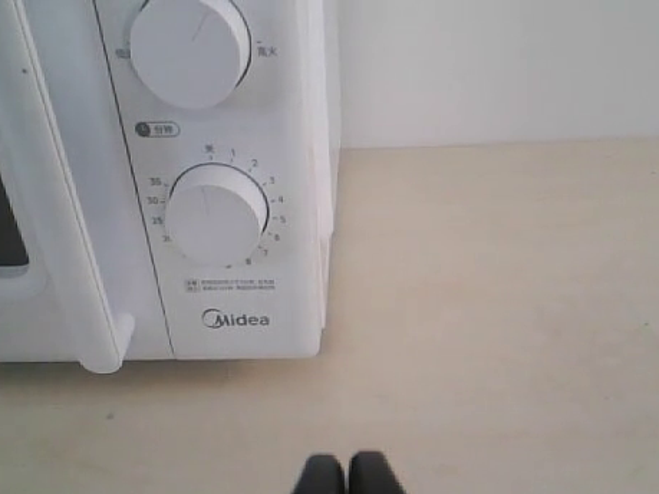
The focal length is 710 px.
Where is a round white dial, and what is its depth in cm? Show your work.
Position in the image: (191, 43)
Edges: (131, 54), (249, 54)
Size in pixels = 249 − 131 = 118 px
Real size ≈ 4.6 cm
Depth = focal length × real size ÷ size in pixels = 710 × 4.6 ÷ 118 = 27.7 cm
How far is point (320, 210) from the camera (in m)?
0.375
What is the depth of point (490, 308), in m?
0.457
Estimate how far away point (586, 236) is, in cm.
52.9
